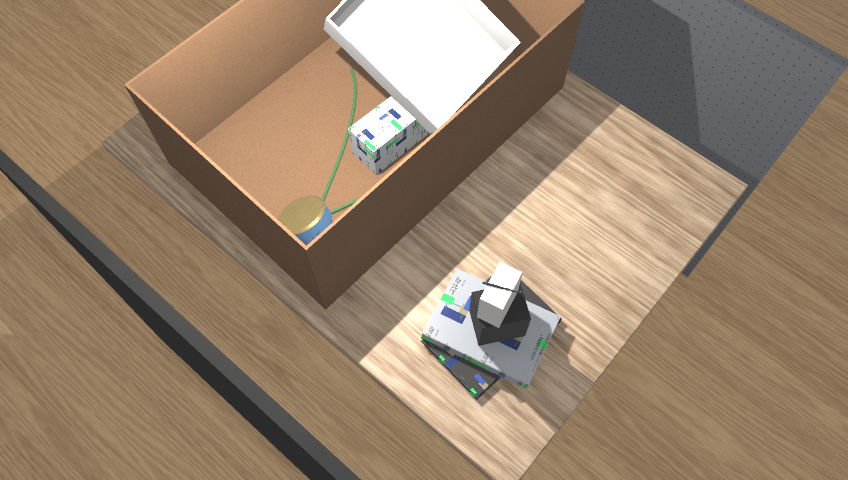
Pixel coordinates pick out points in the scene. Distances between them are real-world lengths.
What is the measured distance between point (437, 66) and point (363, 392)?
0.949 m

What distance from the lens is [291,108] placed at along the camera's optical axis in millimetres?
1393

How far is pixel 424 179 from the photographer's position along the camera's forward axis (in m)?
1.186

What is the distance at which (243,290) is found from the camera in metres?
2.062

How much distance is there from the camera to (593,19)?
1614 mm

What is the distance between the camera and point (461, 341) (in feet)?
3.798

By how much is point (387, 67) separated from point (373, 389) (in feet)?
3.079

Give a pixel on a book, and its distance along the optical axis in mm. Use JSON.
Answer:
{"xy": [494, 356], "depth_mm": 1147}

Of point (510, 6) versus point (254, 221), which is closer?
point (254, 221)

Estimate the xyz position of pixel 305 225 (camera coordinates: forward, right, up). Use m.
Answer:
(1.217, -0.187, 0.023)

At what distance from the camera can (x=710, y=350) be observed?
1.982 meters

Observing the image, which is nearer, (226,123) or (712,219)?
(712,219)

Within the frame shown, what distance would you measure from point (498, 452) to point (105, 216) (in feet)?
4.898

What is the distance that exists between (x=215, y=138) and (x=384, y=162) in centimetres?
30.9

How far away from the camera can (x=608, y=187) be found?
1321 mm

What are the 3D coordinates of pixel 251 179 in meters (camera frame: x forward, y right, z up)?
(1.327, -0.297, 0.104)

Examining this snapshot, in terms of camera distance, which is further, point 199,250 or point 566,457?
point 199,250

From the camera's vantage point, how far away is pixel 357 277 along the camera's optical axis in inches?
48.76
